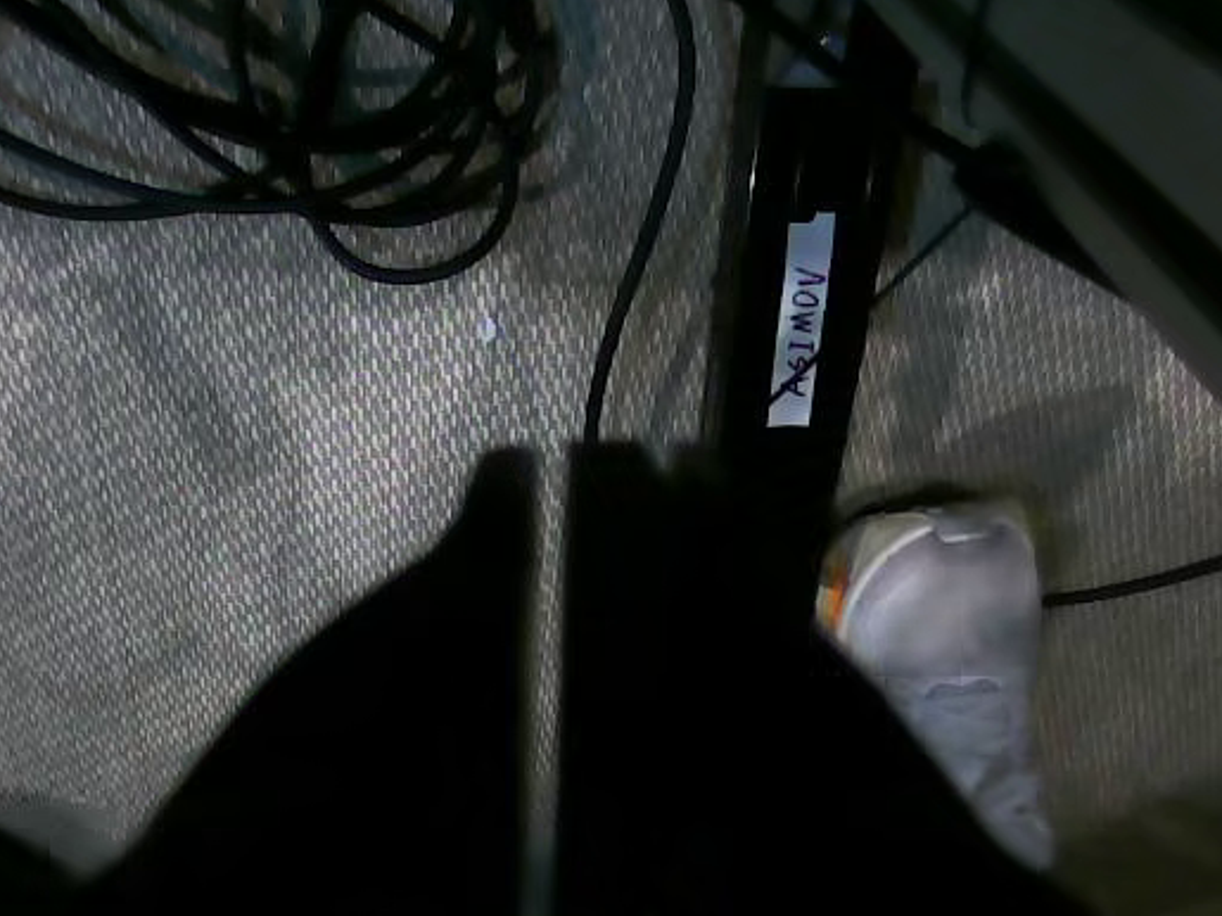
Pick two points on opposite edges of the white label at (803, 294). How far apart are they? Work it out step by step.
Actual size ≈ 10.3 cm
Endpoints: (787, 426), (814, 216)
Size in the image = √((814 - 787)² + (426 - 216)²) = 212 px
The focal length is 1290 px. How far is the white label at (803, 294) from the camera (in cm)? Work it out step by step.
Distance = focal length × actual size / size in the image = 1290 × 10.3 / 212 = 62.7 cm
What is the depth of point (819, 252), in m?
0.599
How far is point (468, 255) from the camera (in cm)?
63.1
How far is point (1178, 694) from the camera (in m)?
0.875
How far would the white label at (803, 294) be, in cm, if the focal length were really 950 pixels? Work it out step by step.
Distance = focal length × actual size / size in the image = 950 × 10.3 / 212 = 46.2 cm
